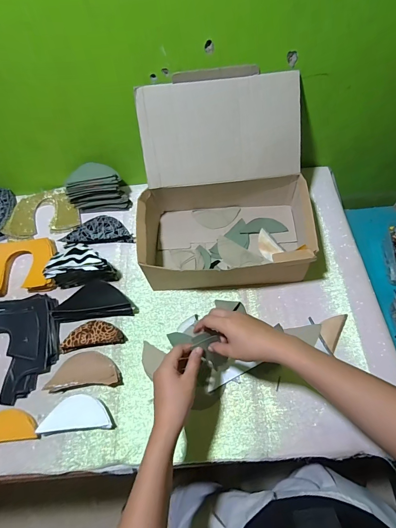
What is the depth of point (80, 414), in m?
0.513
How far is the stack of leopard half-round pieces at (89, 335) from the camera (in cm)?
58.3
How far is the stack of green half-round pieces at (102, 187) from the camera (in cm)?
71.9
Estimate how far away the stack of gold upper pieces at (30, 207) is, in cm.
73.7
